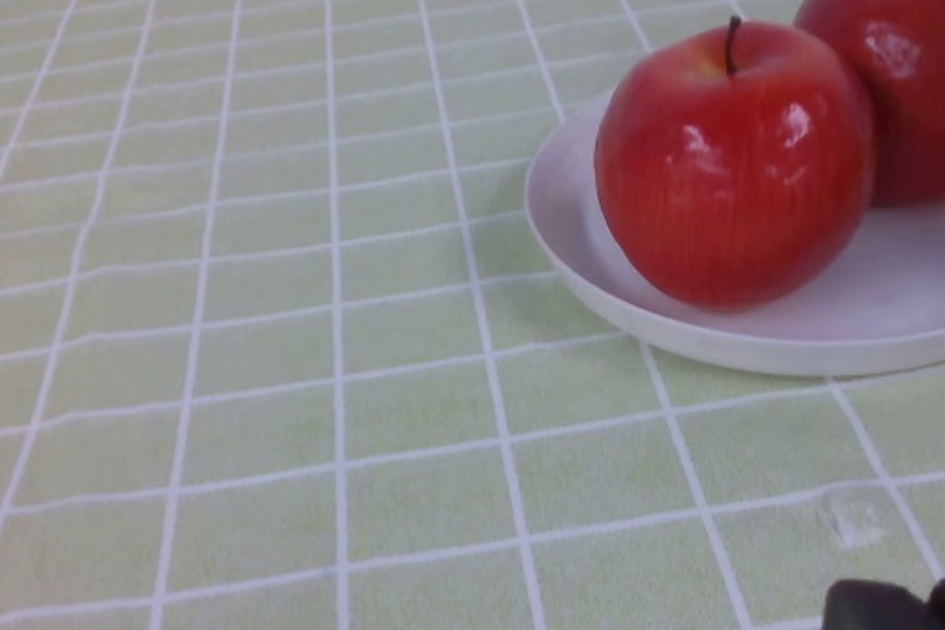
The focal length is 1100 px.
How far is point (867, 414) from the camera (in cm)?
31.5
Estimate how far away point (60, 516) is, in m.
0.318
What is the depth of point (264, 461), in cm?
32.7
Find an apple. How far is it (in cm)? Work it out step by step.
Pixel: (734, 142)
Edges: (607, 221), (872, 107)
Apparent size = sqrt((872 - 607)^2 + (221 - 107)^2) = 288 px
Physical size: about 8.0 cm
Distance from the camera = focal length * physical size / apparent size = 1100 * 8.0 / 288 = 30.6 cm
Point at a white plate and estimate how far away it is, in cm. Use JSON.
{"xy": [927, 286], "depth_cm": 35.0}
